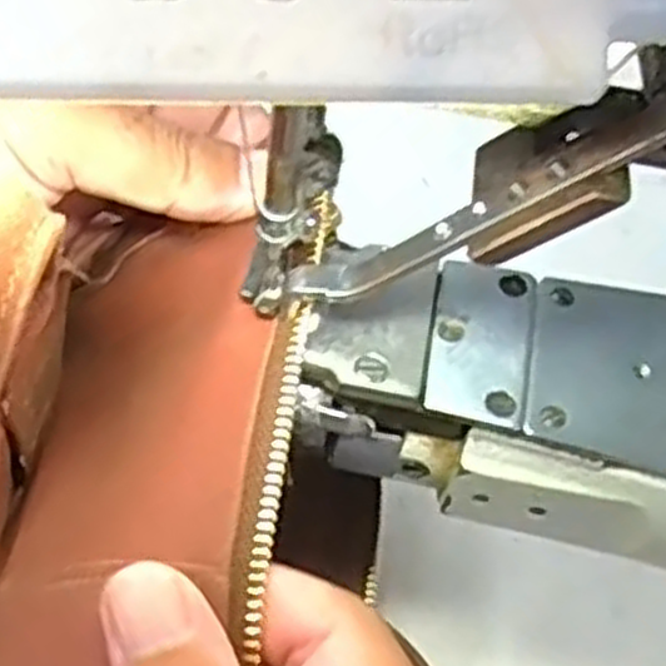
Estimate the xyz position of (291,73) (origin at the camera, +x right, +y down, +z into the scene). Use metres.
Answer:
(-0.005, -0.028, 0.110)

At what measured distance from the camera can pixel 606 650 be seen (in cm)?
32.8

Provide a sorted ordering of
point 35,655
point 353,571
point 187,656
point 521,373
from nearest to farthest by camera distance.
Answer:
point 187,656, point 35,655, point 521,373, point 353,571

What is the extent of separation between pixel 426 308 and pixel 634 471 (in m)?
0.056

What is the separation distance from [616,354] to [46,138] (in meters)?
0.133

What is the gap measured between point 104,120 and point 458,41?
128 mm

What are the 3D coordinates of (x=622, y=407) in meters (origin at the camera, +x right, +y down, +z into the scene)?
(0.061, 0.016, 0.219)

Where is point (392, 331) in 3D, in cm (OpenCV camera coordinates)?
(1.3, 0.0, 22.1)

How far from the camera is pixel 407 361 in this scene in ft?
0.711

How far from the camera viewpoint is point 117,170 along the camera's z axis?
22.4 cm

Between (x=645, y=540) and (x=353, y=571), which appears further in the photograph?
(x=353, y=571)

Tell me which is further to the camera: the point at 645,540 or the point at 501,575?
the point at 501,575

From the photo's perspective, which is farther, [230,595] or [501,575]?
[501,575]

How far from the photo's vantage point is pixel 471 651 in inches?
12.80

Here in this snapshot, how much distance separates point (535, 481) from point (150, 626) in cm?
9.0

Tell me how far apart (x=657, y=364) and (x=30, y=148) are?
0.473 ft

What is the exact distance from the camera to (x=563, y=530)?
23.1cm

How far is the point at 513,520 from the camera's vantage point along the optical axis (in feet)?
0.758

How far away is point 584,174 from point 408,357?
0.057m

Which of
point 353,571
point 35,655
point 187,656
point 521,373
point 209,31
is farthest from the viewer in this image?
point 353,571

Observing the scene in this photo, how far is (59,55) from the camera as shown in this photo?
10.7 centimetres

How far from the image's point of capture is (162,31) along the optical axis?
108 mm

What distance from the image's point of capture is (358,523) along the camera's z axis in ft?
1.039
